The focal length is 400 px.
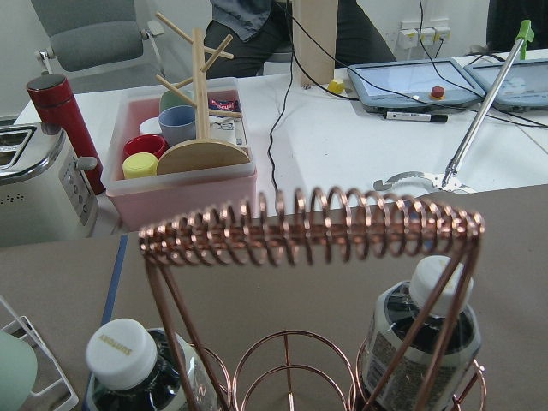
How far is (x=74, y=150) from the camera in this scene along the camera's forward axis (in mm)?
643

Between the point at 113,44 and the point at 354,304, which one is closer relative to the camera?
the point at 354,304

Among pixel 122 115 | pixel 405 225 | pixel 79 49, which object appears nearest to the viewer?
pixel 405 225

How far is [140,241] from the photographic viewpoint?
106 millimetres

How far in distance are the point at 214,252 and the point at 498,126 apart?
0.977 metres

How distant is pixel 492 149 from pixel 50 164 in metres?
0.825

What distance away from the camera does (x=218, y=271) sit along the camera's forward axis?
1.638 feet

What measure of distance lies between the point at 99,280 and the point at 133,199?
161mm

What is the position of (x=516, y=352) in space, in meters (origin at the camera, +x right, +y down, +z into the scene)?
(0.248, 0.148, 0.406)

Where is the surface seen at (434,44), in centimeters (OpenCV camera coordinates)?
(96.7, -98.5, 240.4)

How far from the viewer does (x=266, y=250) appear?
0.325 feet

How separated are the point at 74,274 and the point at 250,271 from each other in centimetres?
22.3

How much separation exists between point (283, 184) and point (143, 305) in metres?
0.393

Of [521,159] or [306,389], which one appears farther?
[521,159]

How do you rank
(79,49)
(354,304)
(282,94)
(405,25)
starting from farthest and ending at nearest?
(405,25), (79,49), (282,94), (354,304)

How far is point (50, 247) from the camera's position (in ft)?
1.778

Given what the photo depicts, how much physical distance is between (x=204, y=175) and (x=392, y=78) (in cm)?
65.2

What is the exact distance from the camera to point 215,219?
0.332 ft

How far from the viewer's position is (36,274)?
19.98 inches

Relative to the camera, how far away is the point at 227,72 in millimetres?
1199

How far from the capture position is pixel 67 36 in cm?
179.5

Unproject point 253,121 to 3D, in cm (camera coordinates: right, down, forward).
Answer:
(-5.2, -21.0, 96.5)

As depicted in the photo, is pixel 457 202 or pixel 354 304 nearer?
pixel 354 304
